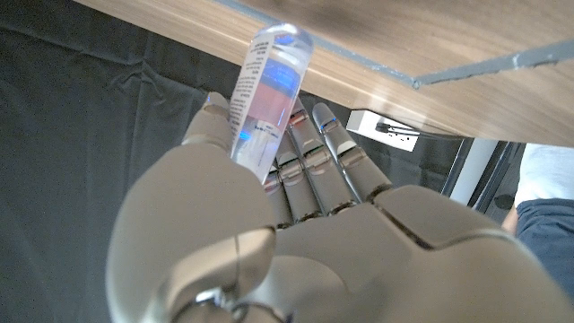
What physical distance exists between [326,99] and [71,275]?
0.769 meters

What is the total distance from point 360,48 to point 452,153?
0.483 metres

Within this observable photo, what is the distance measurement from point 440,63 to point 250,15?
0.555 ft

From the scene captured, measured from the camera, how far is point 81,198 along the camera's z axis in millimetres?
475

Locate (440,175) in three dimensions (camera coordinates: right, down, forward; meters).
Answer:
(0.405, 0.020, 0.511)

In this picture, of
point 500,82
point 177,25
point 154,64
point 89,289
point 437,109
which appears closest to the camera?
point 500,82

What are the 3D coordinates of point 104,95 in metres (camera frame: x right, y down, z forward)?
(-0.382, -0.140, 0.428)

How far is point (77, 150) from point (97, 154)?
42mm

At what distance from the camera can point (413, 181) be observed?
1.699ft

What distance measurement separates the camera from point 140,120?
1.456ft

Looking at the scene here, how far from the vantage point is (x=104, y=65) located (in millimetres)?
415

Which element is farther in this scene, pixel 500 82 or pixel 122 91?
pixel 122 91

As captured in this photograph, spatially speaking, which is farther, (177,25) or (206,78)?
(206,78)

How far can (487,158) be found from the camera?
4.354 feet

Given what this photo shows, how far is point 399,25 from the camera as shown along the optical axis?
0.132 metres

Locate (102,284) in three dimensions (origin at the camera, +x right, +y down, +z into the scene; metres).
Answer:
(-0.479, 0.288, 0.531)

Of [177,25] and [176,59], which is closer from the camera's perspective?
[177,25]

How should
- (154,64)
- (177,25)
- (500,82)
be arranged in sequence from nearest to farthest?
(500,82) → (177,25) → (154,64)

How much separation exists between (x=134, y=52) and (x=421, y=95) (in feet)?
1.713

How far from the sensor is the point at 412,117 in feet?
1.190

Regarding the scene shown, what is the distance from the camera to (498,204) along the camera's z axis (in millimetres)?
1238

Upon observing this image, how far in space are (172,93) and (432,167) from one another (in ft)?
2.111

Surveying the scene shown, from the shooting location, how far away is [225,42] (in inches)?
12.01
